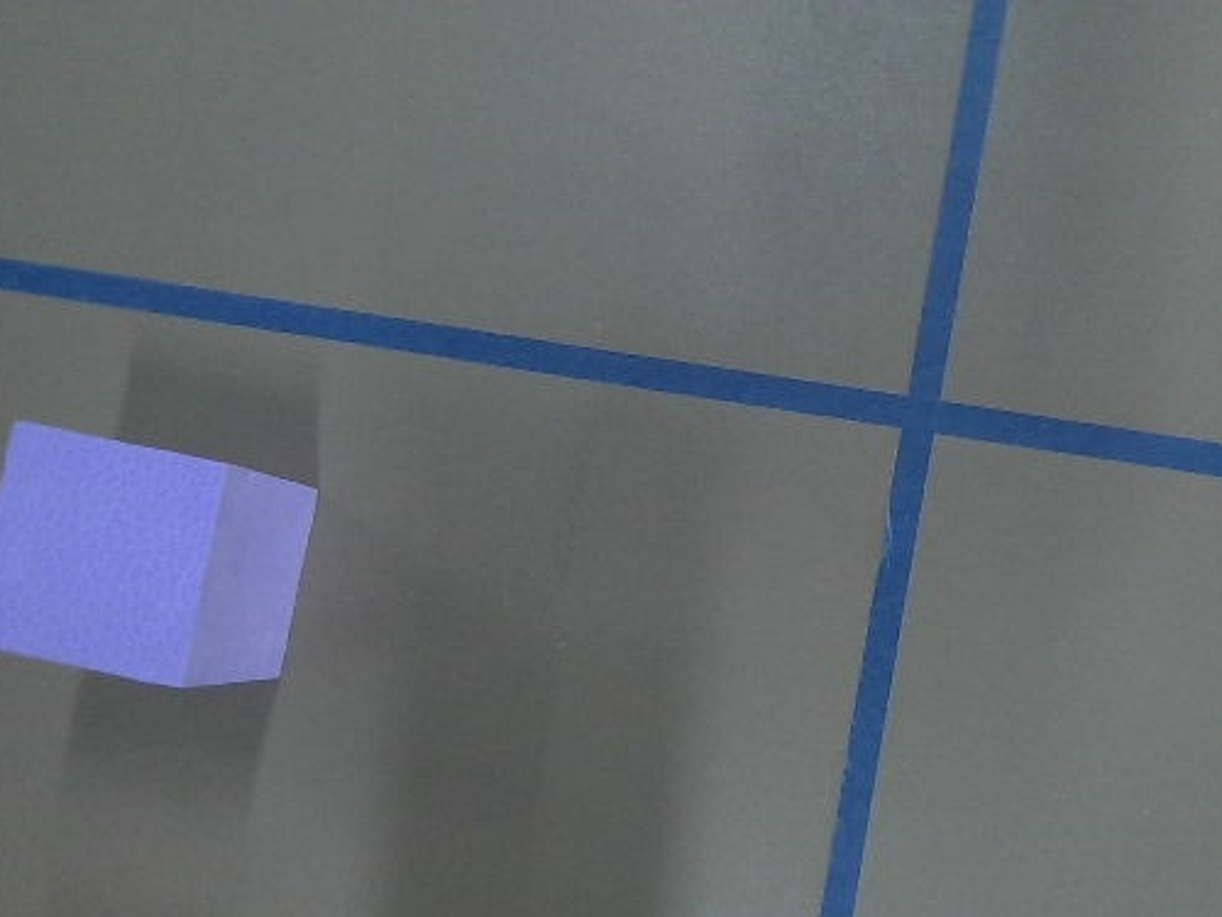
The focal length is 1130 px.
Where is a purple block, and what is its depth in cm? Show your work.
Location: (145, 563)
Endpoints: (120, 673), (166, 453)
Size in pixels = √((166 - 120)² + (673 - 453)²) = 225 px
Physical size ≈ 5.9 cm
Distance from the camera = focal length · physical size / size in pixels = 1130 · 5.9 / 225 = 29.6 cm
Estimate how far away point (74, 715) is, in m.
0.359
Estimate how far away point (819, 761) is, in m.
0.346
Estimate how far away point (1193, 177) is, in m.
0.342
